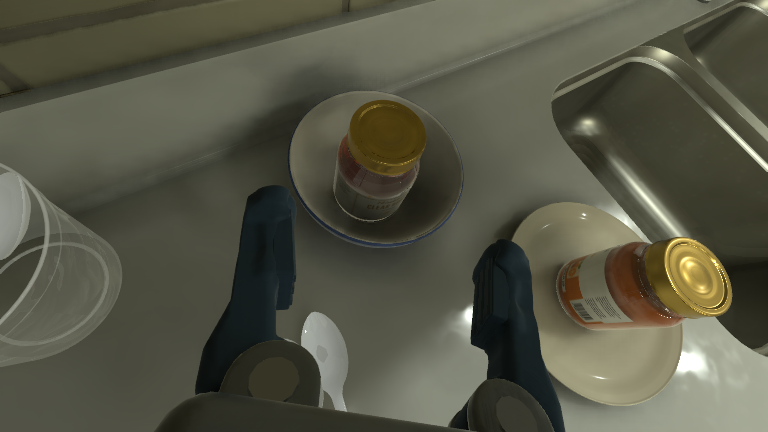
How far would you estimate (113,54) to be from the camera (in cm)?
19.5

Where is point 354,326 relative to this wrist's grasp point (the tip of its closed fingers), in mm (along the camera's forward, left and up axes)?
(151, 29, -90)

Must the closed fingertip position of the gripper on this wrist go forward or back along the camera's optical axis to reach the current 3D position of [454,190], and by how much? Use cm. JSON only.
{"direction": "forward", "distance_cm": 15.2}

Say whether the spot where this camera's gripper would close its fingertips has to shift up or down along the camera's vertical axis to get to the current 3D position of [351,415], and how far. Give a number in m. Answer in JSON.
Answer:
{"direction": "down", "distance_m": 0.022}

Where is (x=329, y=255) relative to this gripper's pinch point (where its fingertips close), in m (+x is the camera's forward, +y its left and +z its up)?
(0.169, 0.054, -0.030)

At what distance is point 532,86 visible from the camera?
17.26 inches

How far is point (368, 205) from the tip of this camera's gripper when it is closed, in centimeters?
14.3

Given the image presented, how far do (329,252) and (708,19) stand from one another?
0.961 metres

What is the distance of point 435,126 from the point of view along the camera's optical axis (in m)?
0.293

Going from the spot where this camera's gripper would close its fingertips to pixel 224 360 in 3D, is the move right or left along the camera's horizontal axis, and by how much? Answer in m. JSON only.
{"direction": "left", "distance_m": 0.034}

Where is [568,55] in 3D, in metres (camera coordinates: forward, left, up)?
(0.482, -0.286, 0.249)

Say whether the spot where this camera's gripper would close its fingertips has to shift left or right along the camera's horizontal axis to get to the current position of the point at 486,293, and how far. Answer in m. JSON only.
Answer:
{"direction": "right", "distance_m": 0.031}

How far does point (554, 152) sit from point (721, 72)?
2.913ft

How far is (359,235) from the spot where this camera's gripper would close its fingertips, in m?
0.154

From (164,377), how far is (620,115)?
2.803ft

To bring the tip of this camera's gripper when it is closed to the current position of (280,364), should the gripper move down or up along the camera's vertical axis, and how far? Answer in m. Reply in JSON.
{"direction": "down", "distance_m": 0.022}

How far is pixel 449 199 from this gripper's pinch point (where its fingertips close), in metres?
0.164

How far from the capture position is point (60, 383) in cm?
22.0

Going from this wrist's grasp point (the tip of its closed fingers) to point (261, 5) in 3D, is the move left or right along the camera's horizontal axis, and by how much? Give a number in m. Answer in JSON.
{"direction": "left", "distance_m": 0.089}

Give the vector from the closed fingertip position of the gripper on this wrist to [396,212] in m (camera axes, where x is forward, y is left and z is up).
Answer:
(0.187, -0.010, 0.011)
